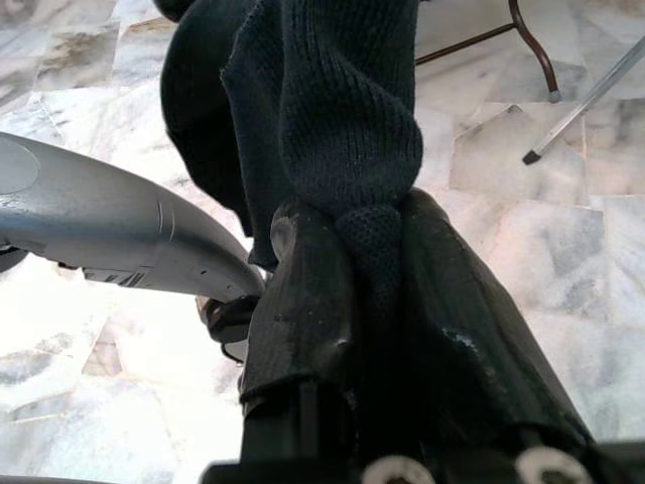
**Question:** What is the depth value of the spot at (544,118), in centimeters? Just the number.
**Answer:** 103.0

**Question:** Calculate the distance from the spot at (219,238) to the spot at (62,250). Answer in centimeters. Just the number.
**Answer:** 14.8

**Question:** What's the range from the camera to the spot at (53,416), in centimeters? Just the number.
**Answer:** 84.7

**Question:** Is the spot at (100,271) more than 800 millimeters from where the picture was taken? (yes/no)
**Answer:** no

